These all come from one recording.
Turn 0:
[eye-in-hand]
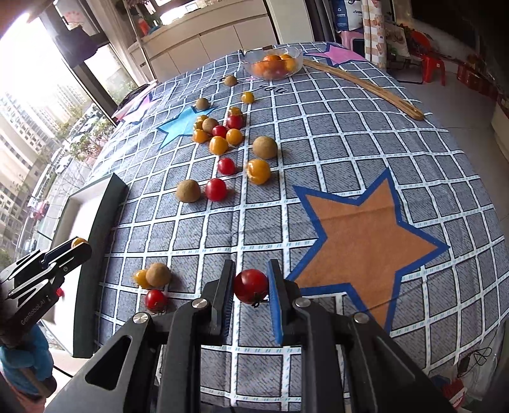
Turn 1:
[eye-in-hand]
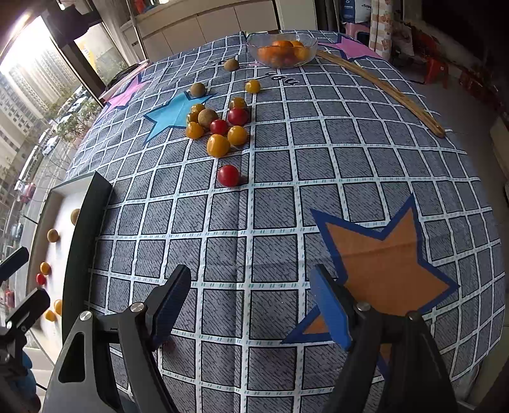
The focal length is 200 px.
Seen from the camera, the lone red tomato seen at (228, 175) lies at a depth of 168 millimeters.
